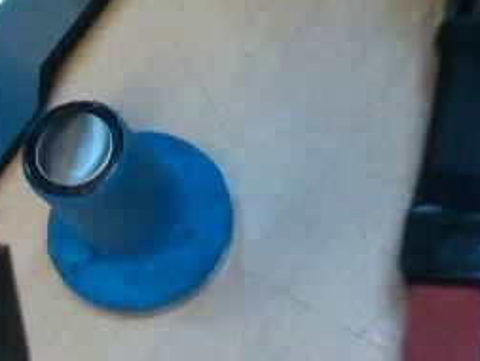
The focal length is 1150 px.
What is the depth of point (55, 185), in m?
0.265
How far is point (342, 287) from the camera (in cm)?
32.2
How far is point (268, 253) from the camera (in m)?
0.327
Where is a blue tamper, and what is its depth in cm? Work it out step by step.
Pixel: (141, 206)
Endpoints: (48, 225), (221, 174)
Size in the image = sqrt((221 - 48)^2 + (225 - 174)^2) = 180 px
Physical size: about 4.8 cm
Depth = focal length * physical size / size in the image = 1150 * 4.8 / 180 = 30.7 cm
